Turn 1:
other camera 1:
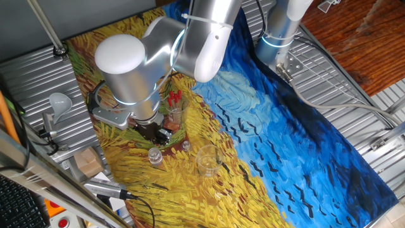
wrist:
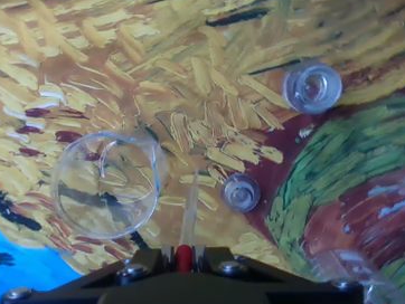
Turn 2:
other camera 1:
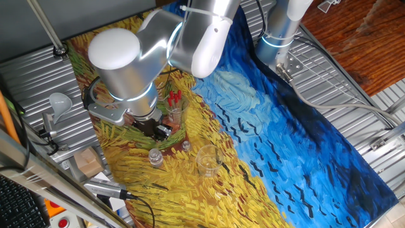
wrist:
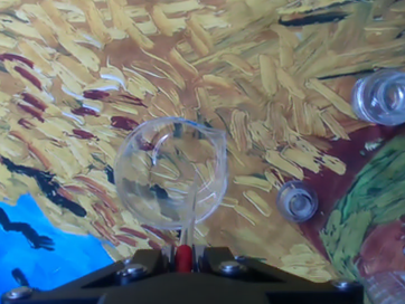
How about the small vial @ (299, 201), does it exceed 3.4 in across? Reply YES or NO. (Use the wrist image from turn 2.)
NO.
